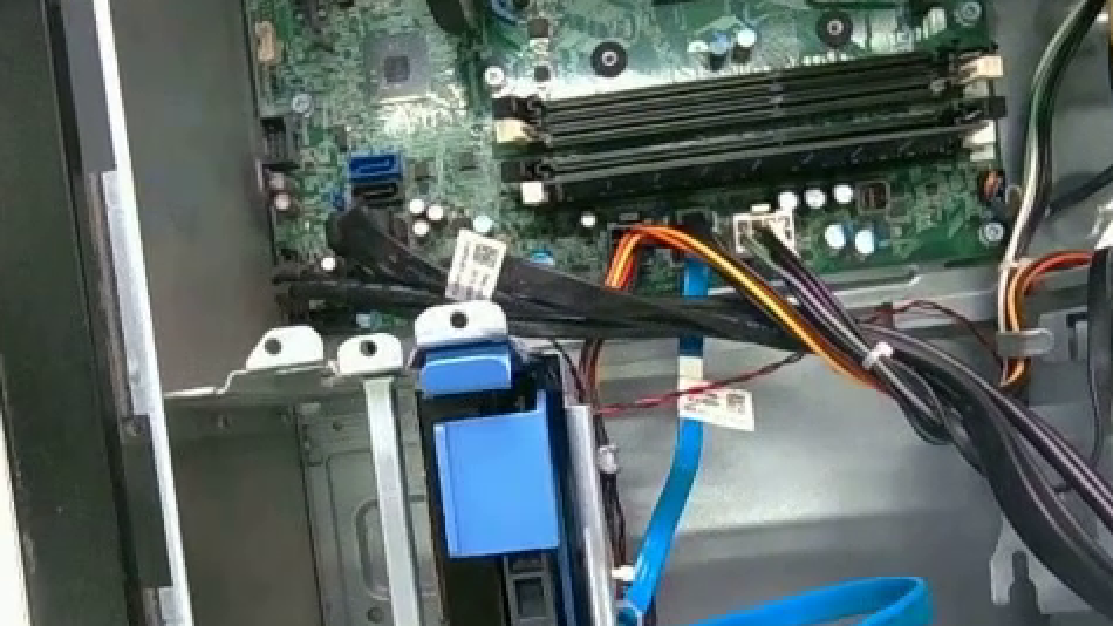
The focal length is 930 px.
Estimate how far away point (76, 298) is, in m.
0.165
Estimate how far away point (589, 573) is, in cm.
19.0
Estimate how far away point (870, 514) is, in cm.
33.3
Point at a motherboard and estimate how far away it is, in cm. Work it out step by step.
Location: (542, 57)
Opposite edges: (256, 69), (999, 69)
Apparent size = 999 - 256 = 743 px
Physical size ≈ 24.4 cm
Distance from the camera = focal length · physical size / apparent size = 930 · 24.4 / 743 = 30.5 cm
